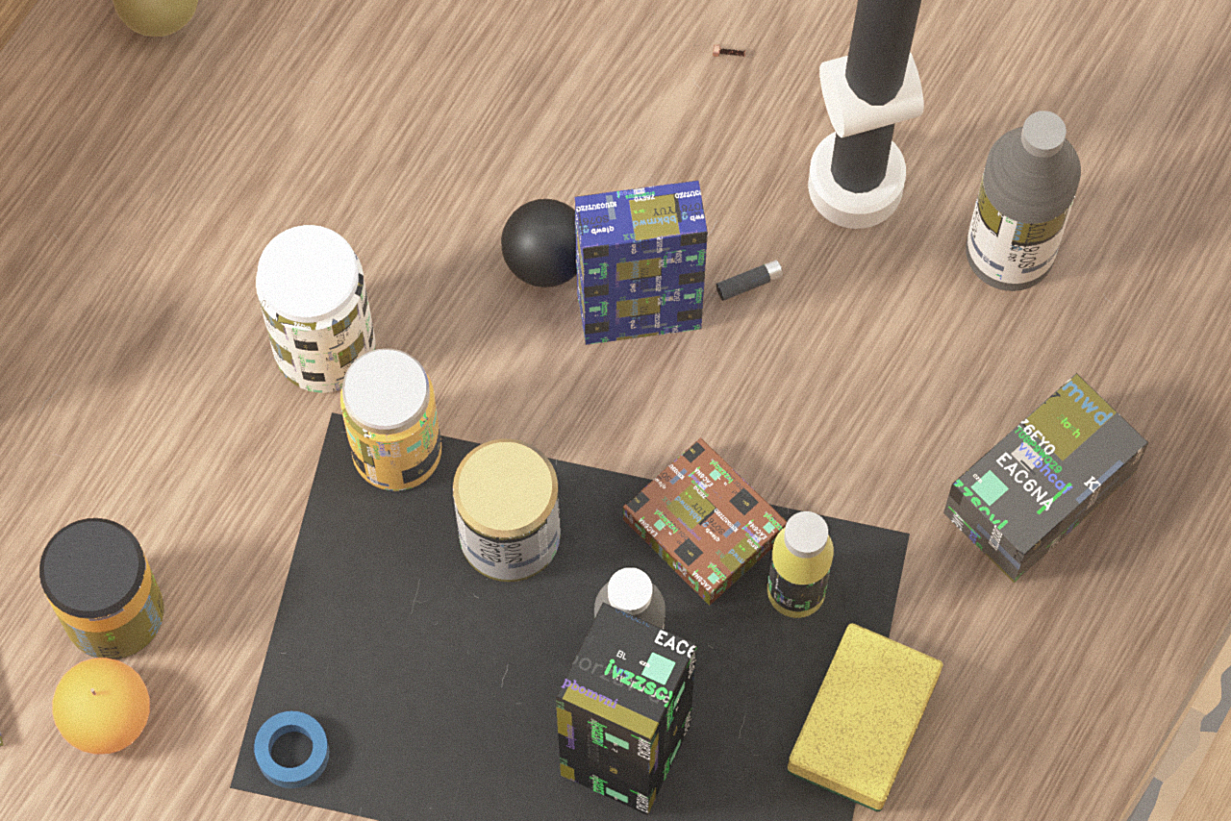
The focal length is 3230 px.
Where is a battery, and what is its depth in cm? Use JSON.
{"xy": [749, 280], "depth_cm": 244.0}
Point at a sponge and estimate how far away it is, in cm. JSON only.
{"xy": [865, 717], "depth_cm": 229.7}
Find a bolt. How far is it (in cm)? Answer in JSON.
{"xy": [727, 51], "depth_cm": 251.6}
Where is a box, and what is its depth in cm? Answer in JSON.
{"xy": [625, 708], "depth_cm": 212.0}
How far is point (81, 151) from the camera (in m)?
2.493
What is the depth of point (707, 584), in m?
2.336
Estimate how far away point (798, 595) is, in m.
2.308
